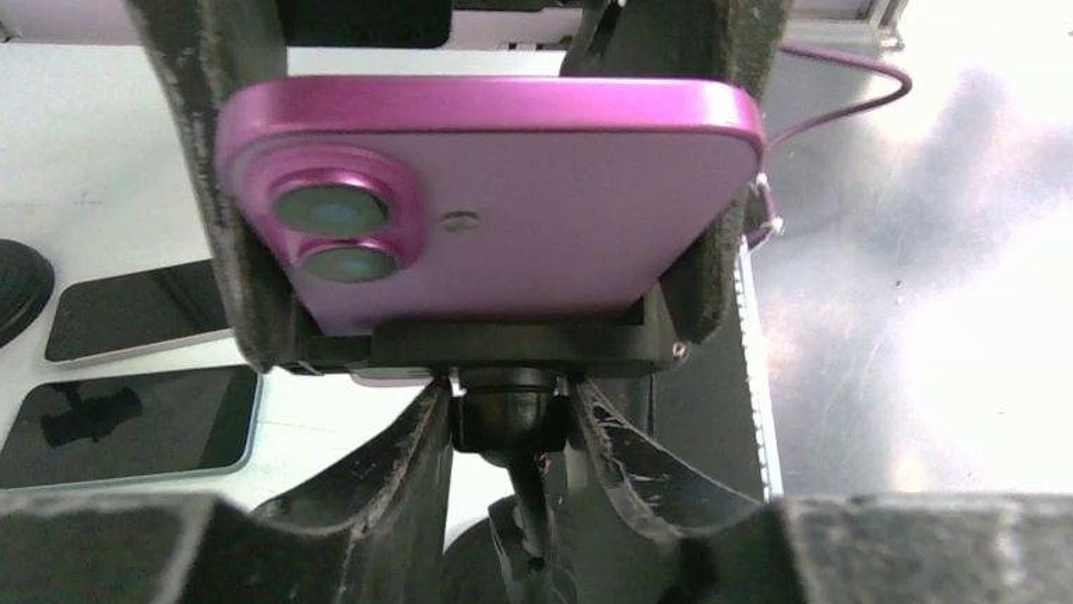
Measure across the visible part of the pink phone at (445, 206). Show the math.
True size ~ 6.8 cm
Endpoints: (239, 206), (725, 206)
Size in pixels = 725 - 239 = 486 px
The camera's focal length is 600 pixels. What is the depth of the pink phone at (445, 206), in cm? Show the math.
Distance = focal length * true size / size in pixels = 600 * 6.8 / 486 = 8.4 cm
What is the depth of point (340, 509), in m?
0.069
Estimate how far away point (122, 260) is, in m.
0.453
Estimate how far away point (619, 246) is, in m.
0.097
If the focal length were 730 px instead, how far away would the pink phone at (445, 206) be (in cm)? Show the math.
Distance = focal length * true size / size in pixels = 730 * 6.8 / 486 = 10.2 cm
